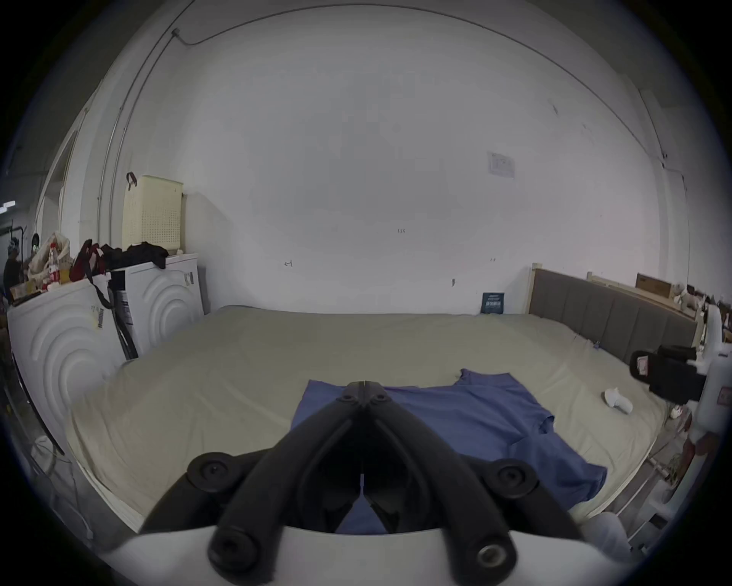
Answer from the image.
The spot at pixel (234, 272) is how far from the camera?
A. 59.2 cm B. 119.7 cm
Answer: B
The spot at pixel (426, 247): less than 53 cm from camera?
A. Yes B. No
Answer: B
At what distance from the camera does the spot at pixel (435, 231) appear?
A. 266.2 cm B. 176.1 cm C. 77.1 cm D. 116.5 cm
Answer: D
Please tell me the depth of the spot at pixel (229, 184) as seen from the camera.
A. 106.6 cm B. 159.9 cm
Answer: A
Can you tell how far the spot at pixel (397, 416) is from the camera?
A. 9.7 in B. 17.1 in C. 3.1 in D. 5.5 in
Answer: C
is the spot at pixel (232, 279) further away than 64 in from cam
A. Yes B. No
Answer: B
